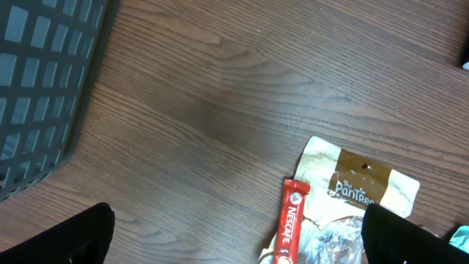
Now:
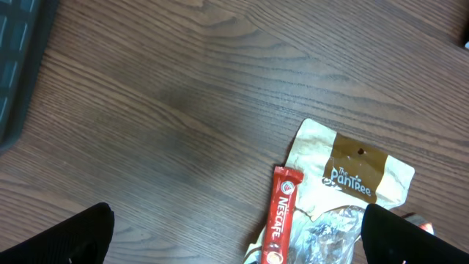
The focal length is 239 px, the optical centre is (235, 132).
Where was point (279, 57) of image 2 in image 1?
[286, 83]
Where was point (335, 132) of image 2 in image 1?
[339, 148]
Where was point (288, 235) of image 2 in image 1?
[297, 242]
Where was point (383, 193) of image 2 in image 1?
[387, 205]
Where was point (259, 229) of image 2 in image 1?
[271, 235]
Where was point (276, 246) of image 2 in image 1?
[286, 251]
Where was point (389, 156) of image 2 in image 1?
[393, 170]
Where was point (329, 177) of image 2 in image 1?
[334, 189]
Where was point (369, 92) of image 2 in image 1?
[371, 112]
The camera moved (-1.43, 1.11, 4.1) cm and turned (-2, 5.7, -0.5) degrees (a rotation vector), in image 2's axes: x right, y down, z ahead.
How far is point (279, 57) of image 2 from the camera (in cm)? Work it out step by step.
In image 1: (286, 83)
Lens distortion: small
Corrected for the turn = (286, 83) rotated by (2, -5.7, 0.5) degrees = (262, 75)
Disparity in y = 75 − 57 = 18 px
Pixels from centre = 75 − 132 = -57 px
Depth = (focal length × move down − pixels from centre × move ahead) / disparity = (239 × 1.11 − (-57) × 4.1) / 18 = (265.29 − (-233.7)) / 18 = 498.99 / 18 = 27.7 cm
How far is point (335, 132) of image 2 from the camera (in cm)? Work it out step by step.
In image 1: (339, 148)
Lens distortion: small
Corrected for the turn = (339, 148) rotated by (2, -5.7, 0.5) degrees = (312, 140)
Disparity in x = 312 − 335 = -23 px
Pixels from centre = 312 − 235 = 77 px
Depth = (focal length × move right − pixels from centre × move ahead) / disparity = (239 × (-1.43) − 77 × 4.1) / (-23) = (-341.77 − 315.7) / (-23) = -657.47 / (-23) = 28.6 cm
